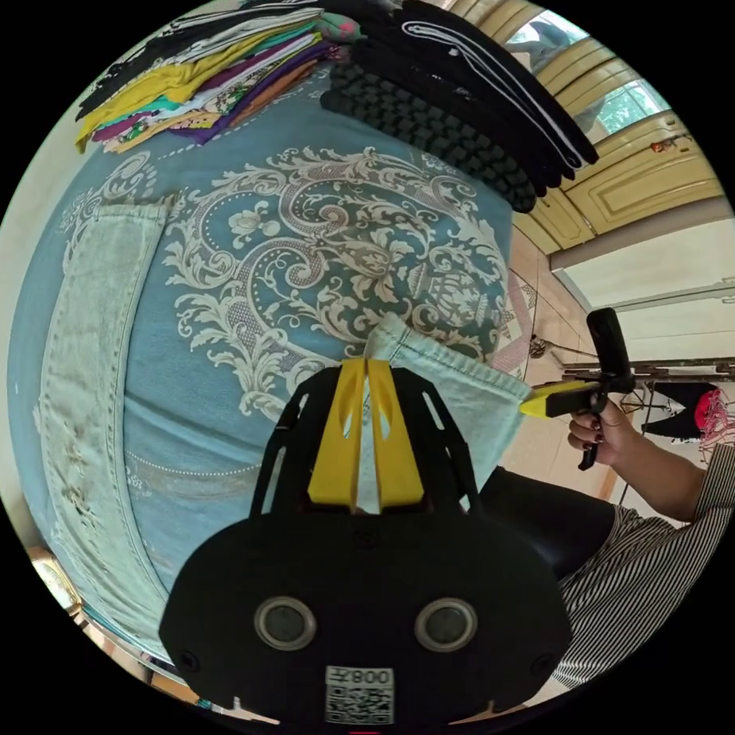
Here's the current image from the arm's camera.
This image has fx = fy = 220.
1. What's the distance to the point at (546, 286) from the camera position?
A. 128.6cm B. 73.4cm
A. 128.6cm
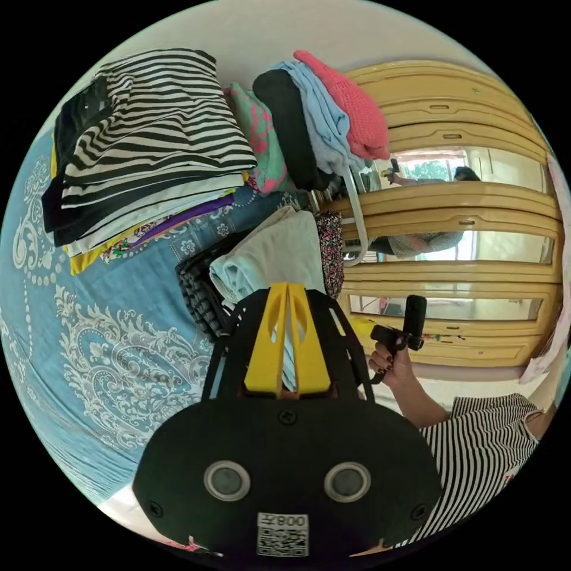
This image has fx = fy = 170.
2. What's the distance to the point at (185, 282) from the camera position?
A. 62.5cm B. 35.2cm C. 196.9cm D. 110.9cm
B. 35.2cm
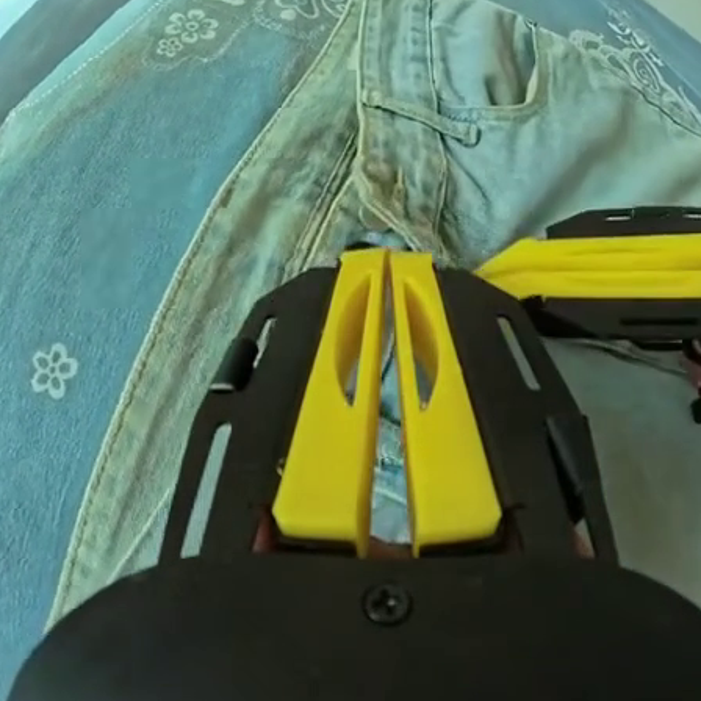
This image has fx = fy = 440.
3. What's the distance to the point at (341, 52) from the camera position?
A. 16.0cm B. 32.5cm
B. 32.5cm
